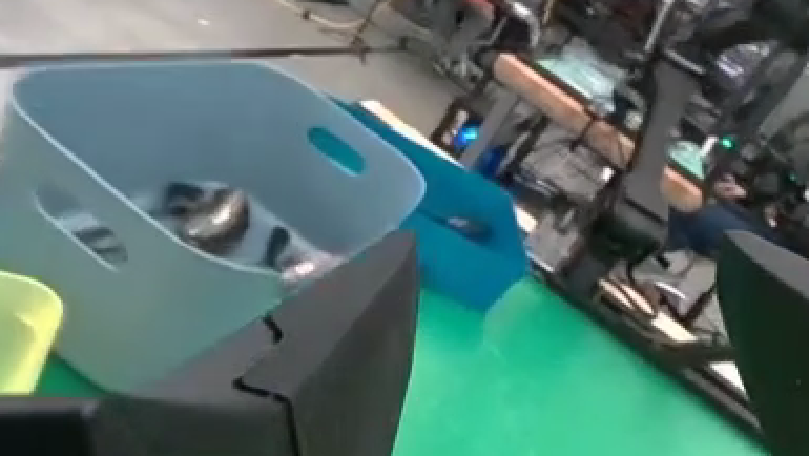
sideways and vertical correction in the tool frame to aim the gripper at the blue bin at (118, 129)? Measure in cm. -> 26.8 left, 8.8 down
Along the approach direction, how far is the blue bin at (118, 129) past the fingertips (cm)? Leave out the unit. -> 32.5
